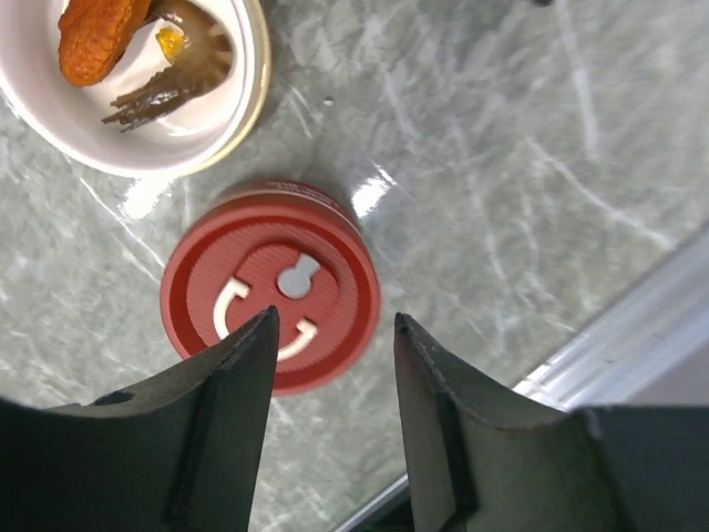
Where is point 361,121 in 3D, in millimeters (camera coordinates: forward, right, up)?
(255, 5, 87)

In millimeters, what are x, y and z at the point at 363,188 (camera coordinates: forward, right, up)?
(273, 7, 50)

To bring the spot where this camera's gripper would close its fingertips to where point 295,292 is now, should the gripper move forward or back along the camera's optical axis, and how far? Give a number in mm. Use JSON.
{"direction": "forward", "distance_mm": 78}

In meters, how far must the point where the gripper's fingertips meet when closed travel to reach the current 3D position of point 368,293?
0.09

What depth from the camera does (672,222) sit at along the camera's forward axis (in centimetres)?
30.5

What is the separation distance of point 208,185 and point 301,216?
0.08m

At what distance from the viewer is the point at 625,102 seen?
0.869 feet

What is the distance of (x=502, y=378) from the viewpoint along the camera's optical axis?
13.89 inches

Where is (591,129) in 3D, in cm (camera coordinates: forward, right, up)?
(27.0, 15.0, 8.8)

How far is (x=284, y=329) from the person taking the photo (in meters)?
0.24

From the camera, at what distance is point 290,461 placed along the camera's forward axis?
14.61 inches

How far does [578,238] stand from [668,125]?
0.286ft

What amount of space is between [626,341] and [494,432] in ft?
1.21

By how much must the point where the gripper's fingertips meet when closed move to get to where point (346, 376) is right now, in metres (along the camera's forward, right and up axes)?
(0.187, 0.001, -0.066)

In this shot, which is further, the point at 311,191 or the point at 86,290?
the point at 86,290

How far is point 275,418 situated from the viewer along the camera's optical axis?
348 millimetres

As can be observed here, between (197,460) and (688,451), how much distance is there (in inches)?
2.75

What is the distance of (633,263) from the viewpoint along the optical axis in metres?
0.32

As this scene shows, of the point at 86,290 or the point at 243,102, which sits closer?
the point at 243,102

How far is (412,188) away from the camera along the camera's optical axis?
27.6 centimetres

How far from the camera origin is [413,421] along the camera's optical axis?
100 mm

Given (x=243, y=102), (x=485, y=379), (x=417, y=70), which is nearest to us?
(x=485, y=379)

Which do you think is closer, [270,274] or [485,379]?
[485,379]

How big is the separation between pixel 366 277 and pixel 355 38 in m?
0.13

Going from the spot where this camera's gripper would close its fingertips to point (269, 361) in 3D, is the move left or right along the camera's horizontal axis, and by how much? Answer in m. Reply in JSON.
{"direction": "left", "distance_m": 0.020}

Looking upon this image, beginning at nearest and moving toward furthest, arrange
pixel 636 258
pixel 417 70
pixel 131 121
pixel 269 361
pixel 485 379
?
pixel 485 379, pixel 269 361, pixel 131 121, pixel 417 70, pixel 636 258
